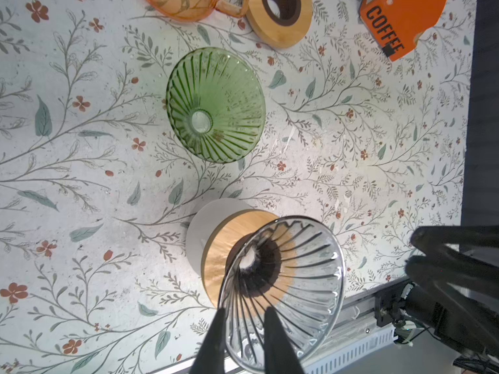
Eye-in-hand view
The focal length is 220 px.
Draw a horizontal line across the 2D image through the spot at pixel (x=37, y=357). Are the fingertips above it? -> yes
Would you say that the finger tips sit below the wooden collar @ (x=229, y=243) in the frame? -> yes
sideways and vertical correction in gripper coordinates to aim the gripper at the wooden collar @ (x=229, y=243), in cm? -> left by 1.2 centimetres, then down by 3.8 centimetres
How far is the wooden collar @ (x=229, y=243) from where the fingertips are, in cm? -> 10.6 centimetres
